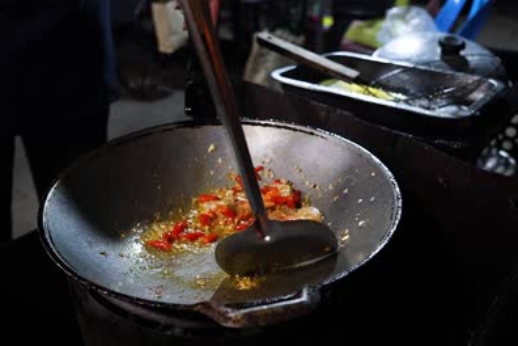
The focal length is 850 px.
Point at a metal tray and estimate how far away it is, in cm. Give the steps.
Position in the image: (390, 108)
Opposite edges: (272, 76), (484, 113)
Size in the image = √((484 - 272)² + (113 - 76)²) = 215 px
True size ≈ 31.6 cm
Depth = focal length × true size / size in the image = 850 × 31.6 / 215 = 124.9 cm
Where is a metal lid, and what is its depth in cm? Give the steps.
Position in the image: (444, 54)
Opposite edges: (377, 50), (501, 64)
Size in the image = √((501 - 377)² + (64 - 50)²) = 125 px
True size ≈ 20.4 cm
Depth = focal length × true size / size in the image = 850 × 20.4 / 125 = 138.7 cm
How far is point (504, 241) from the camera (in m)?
1.07
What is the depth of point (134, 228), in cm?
108.2
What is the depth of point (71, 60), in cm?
124.4
